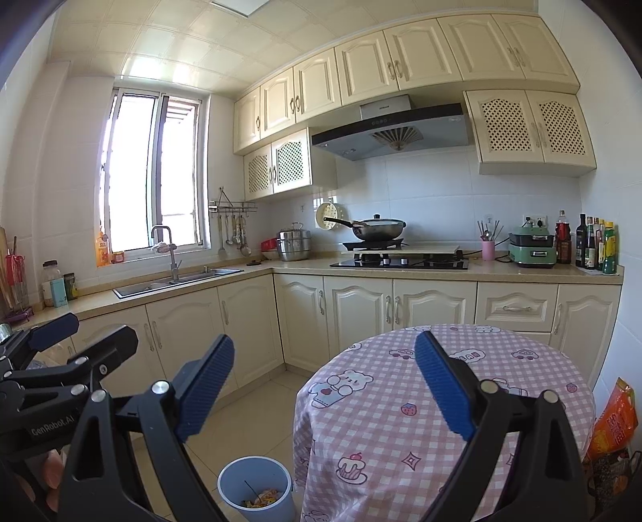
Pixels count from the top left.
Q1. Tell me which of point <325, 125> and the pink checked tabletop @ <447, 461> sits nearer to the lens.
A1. pink checked tabletop @ <447, 461>

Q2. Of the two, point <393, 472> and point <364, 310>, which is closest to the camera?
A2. point <393, 472>

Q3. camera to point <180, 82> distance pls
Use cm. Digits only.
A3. 131.3

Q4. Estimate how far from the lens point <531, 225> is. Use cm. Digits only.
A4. 93.0

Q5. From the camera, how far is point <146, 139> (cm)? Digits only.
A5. 136.1

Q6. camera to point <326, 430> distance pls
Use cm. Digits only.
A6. 31.0

